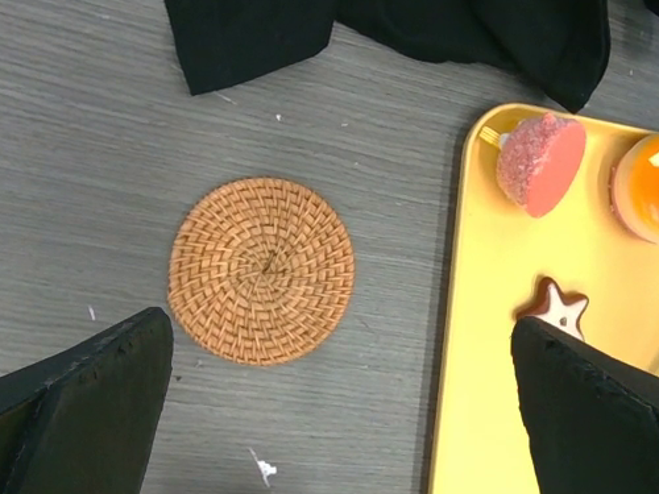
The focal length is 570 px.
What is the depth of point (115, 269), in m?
0.282
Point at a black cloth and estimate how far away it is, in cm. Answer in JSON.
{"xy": [497, 1], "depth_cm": 30.0}
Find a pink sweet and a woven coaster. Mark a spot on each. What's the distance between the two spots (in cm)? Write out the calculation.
Pink sweet: pixel (543, 146), depth ≈ 29.5 cm
Woven coaster: pixel (260, 261), depth ≈ 29.6 cm
Gap across the image ≈ 15.8 cm
Depth gap = 29.6 − 29.5 = 0.1 cm
Straight-line distance = √(gap across the image² + depth gap²) = √(15.8² + 0.1²) = 15.8 cm
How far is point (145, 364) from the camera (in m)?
0.130
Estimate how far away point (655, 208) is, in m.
0.331
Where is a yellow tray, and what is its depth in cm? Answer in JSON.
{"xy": [657, 289], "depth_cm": 36.9}
